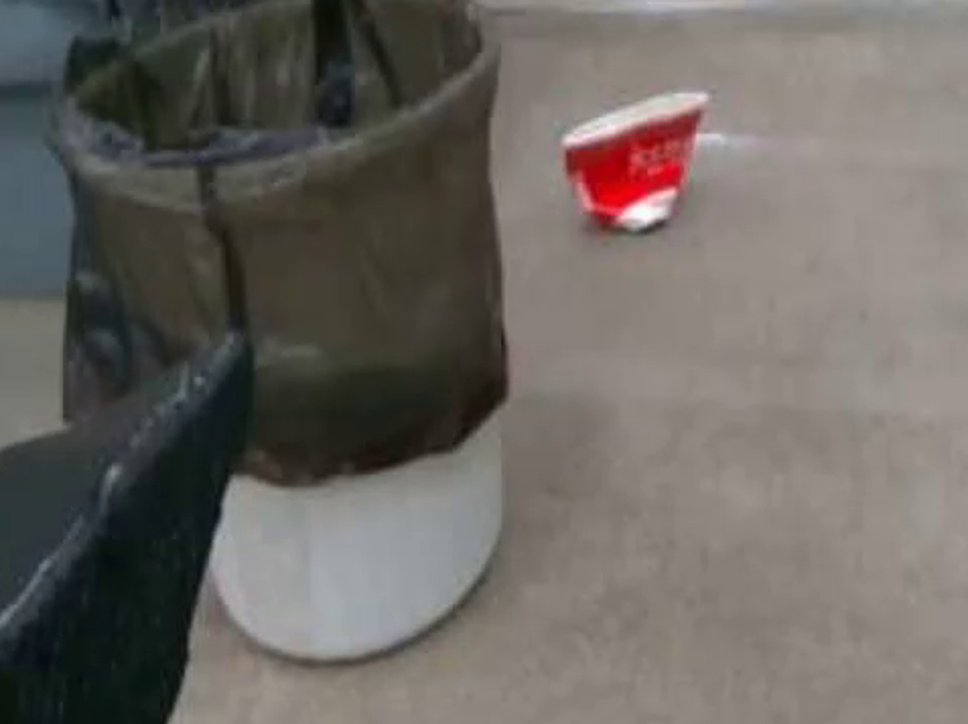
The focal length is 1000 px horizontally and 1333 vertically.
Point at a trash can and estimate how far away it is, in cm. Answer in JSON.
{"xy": [277, 151], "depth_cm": 44.9}
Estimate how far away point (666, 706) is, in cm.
53.3
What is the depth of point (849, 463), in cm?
67.2
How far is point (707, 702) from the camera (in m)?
0.533
